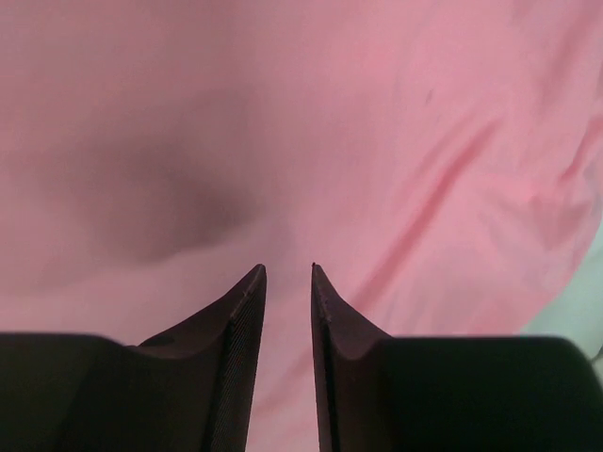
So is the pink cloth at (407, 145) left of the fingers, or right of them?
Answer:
Right, that's it.
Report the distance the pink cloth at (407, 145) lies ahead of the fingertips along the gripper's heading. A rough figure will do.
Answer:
Approx. 7 centimeters.
